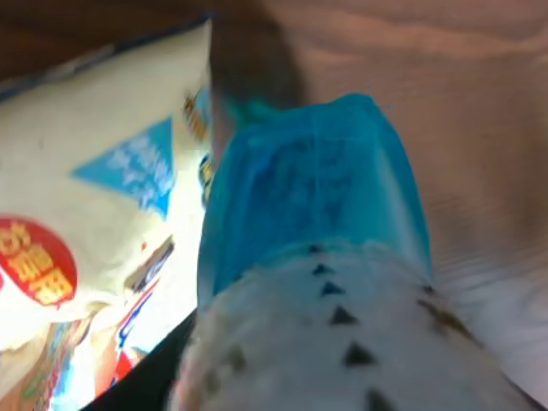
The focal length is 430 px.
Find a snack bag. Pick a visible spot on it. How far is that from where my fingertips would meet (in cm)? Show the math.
Where the fingertips would meet: at (303, 327), depth ≈ 9.5 cm
Snack bag: at (47, 174), depth ≈ 10.9 cm
Ahead = object depth - fingertip depth = 10.9 - 9.5 = 1.4 cm
Right of the fingertips ≈ -6.6 cm
Down from the fingertips ≈ -3.4 cm
Distance = sqrt(ahead^2 + right^2 + down^2) = sqrt(1.4^2 + (-6.6)^2 + (-3.4)^2) = 7.6 cm
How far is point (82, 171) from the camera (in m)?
0.115
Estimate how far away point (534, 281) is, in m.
0.345
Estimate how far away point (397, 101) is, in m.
0.235
